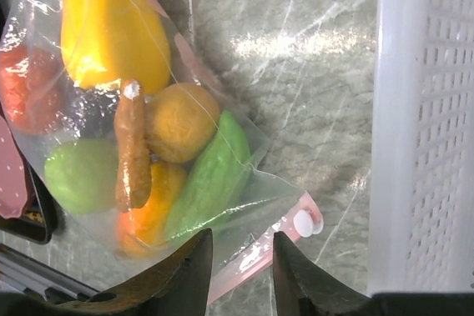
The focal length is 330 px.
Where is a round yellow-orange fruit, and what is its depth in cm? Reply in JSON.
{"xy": [184, 112], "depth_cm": 23.7}
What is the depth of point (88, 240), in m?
0.45
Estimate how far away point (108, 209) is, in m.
0.29
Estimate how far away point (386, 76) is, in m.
0.12
